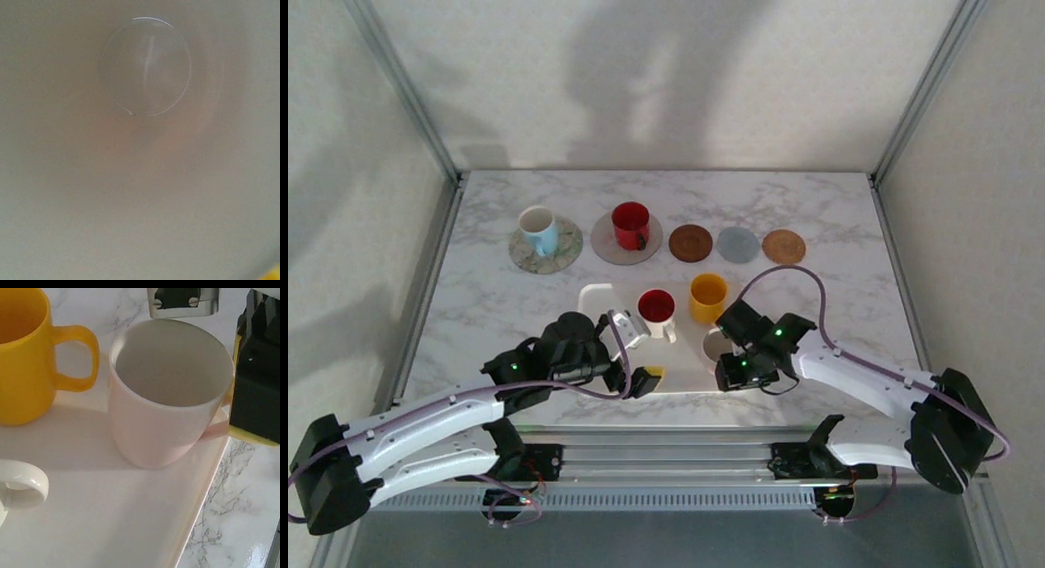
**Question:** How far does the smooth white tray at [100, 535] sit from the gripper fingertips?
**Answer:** It measures 16.1 cm.

